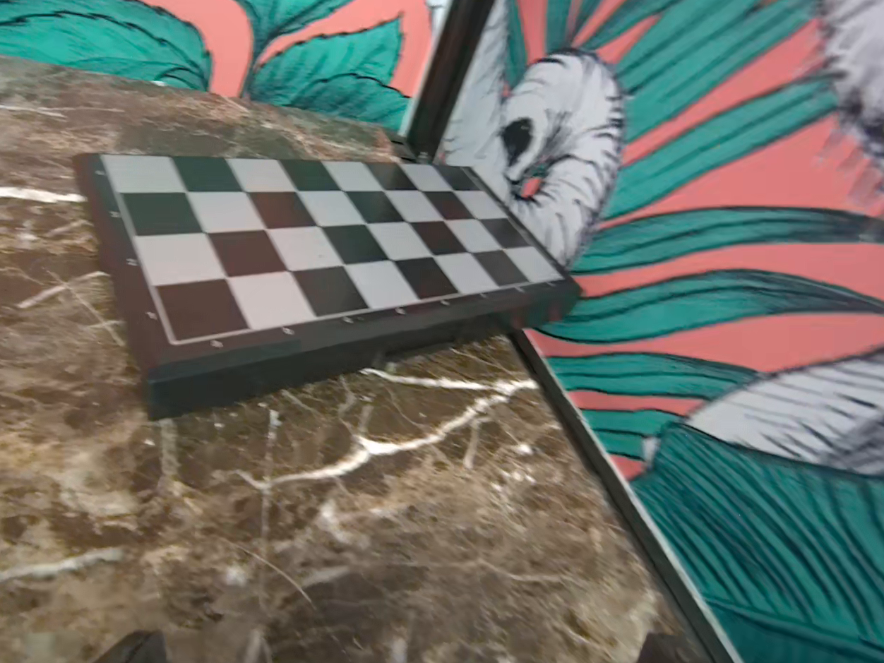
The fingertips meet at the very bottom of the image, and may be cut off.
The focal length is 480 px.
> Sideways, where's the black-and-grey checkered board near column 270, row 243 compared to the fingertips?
7.0 centimeters to the left
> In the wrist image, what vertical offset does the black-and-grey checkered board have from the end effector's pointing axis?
3.6 centimeters up
